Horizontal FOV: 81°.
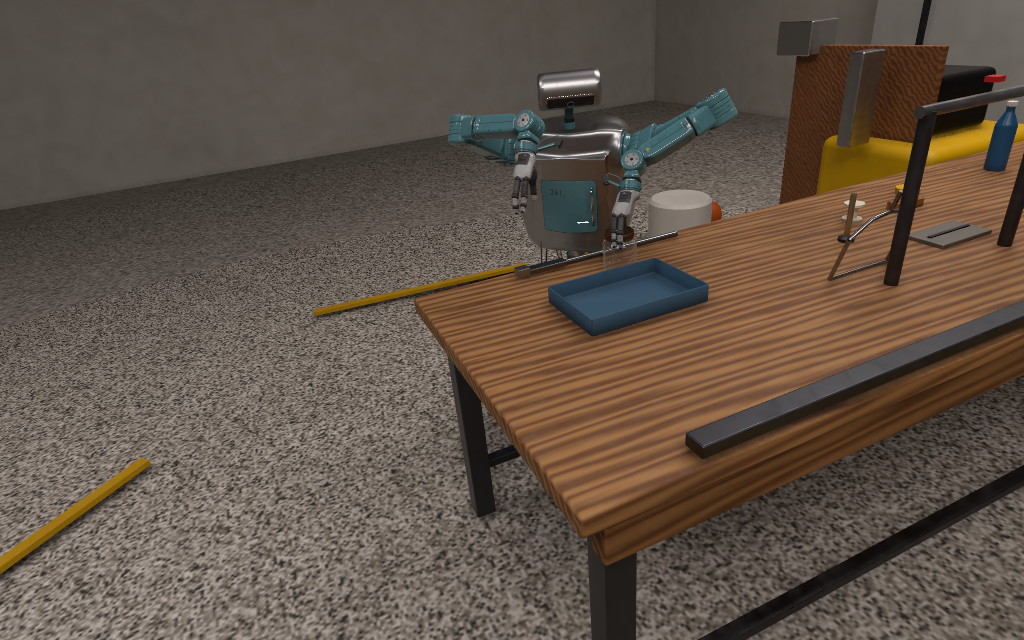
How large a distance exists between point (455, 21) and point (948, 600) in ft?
28.67

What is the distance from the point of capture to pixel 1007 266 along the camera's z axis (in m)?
1.62

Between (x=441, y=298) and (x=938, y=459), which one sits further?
(x=938, y=459)

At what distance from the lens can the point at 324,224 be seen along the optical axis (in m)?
5.47

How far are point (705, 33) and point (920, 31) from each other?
3841 millimetres

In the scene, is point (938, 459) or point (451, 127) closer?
point (451, 127)

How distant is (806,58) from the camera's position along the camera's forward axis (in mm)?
3447

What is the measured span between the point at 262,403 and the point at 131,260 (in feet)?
10.10

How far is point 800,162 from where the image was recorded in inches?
144.57

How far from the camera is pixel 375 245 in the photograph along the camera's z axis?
189.76 inches

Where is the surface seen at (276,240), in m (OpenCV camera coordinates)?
(-2.041, -0.689, 5.174)

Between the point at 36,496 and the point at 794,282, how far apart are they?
9.646 feet

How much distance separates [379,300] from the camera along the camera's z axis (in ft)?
12.38

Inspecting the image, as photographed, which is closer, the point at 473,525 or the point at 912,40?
the point at 473,525

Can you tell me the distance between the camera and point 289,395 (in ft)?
9.62

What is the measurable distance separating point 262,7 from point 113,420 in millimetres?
6526

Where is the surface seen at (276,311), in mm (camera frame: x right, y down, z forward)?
(-1516, -55, 3842)

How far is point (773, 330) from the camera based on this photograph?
4.683 feet

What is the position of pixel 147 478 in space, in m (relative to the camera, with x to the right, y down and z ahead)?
(-1.505, 0.655, 2.465)

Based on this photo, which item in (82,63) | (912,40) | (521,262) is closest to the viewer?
(521,262)

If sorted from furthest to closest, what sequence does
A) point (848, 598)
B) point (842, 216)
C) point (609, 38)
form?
point (609, 38), point (842, 216), point (848, 598)

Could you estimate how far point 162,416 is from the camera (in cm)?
286.9

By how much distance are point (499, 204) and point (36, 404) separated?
12.174ft
